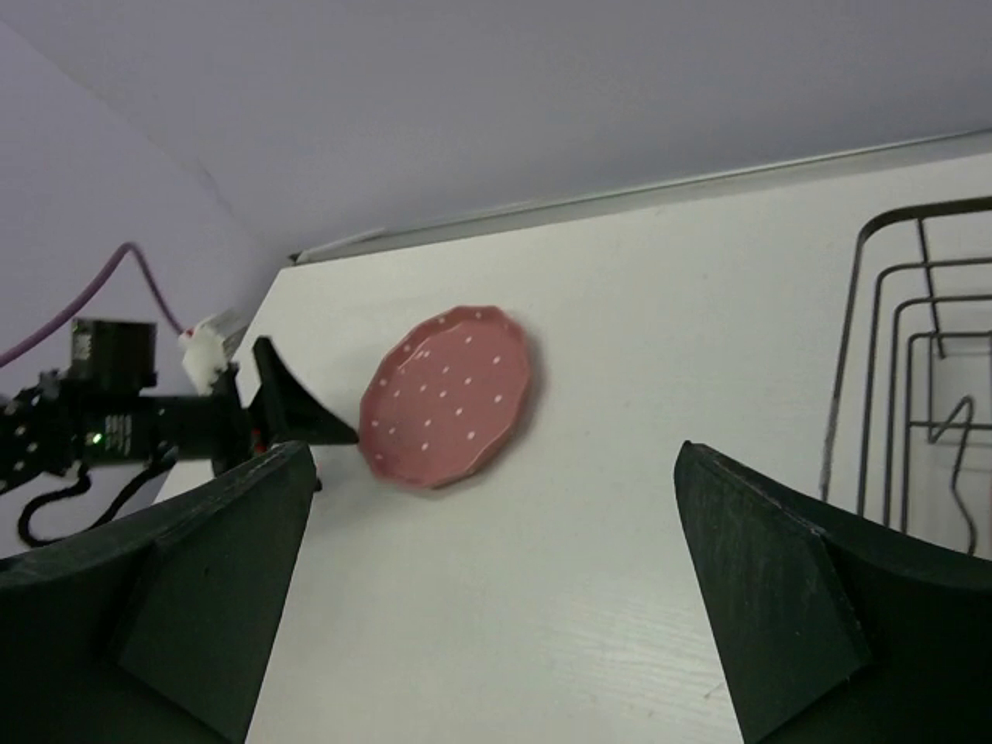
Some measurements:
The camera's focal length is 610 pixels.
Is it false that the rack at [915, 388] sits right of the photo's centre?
No

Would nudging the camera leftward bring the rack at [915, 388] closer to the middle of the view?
No

